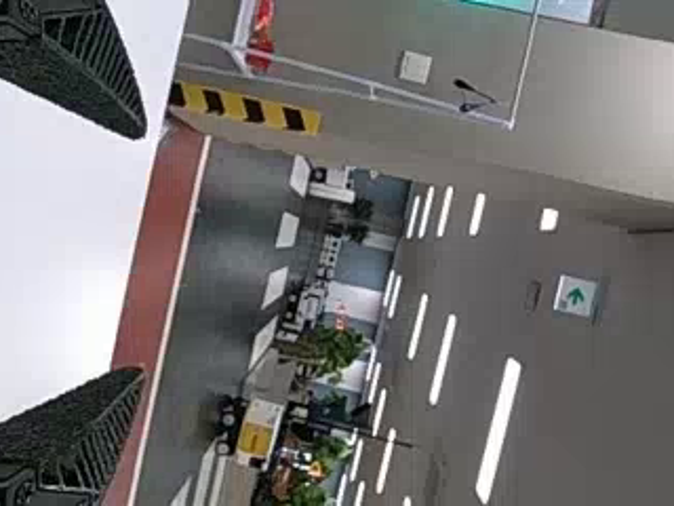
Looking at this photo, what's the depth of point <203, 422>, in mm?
Around 4659 mm
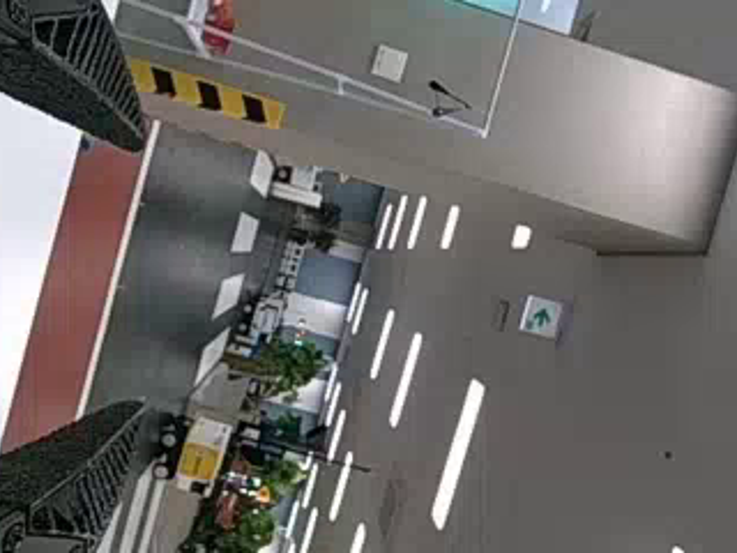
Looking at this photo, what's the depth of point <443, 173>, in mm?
Around 2143 mm
